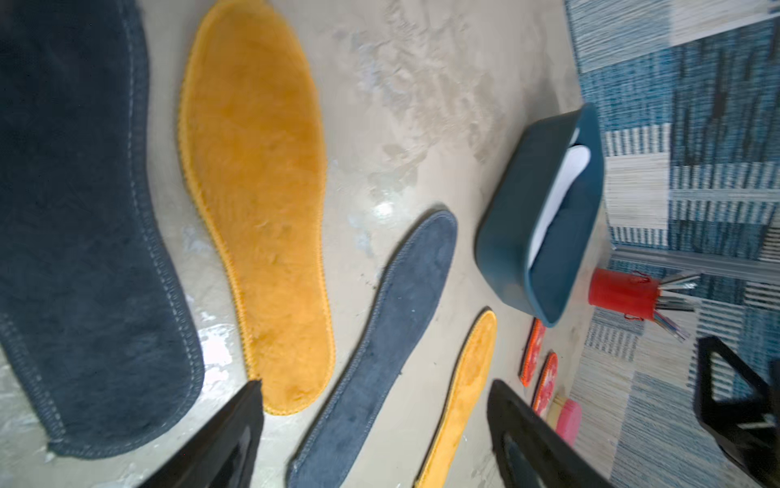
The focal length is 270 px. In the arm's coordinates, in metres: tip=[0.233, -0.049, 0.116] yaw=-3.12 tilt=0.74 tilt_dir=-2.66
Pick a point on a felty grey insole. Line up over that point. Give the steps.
Felty grey insole: pixel (98, 338)
Spot straight below the gripper: (275, 301)
Error right in the picture ≈ -0.079 m
Error up in the picture ≈ 0.004 m
Picture right, in the arm's axes = (cos(yaw), sin(yaw)) = (cos(-3.12), sin(-3.12)) = (-1.000, -0.022)
Picture up, in the arm's axes = (-sin(yaw), cos(yaw)) = (0.022, -1.000)
Move = error right * picture right + error up * picture up = -0.079 * (-1.000, -0.022) + 0.004 * (0.022, -1.000) = (0.079, -0.002) m
New position = tip + move = (0.233, -0.049) + (0.079, -0.002) = (0.312, -0.051) m
Distance to move = sqrt(0.079^2 + (-0.002)^2) = 0.079 m
Lined up before the move (within 0.02 m)? 0.079 >= 0.02, so no
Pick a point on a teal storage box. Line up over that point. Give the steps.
Teal storage box: pixel (537, 163)
Spot straight below the gripper: (275, 301)
Error right in the picture ≈ 0.288 m
Error up in the picture ≈ 0.091 m
Picture right, in the arm's axes = (cos(yaw), sin(yaw)) = (cos(-3.12), sin(-3.12)) = (-1.000, -0.022)
Picture up, in the arm's axes = (-sin(yaw), cos(yaw)) = (0.022, -1.000)
Move = error right * picture right + error up * picture up = 0.288 * (-1.000, -0.022) + 0.091 * (0.022, -1.000) = (-0.286, -0.097) m
New position = tip + move = (0.233, -0.049) + (-0.286, -0.097) = (-0.053, -0.146) m
Distance to move = sqrt((-0.286)^2 + (-0.097)^2) = 0.302 m
Lined up before the move (within 0.02 m)? 0.302 >= 0.02, so no
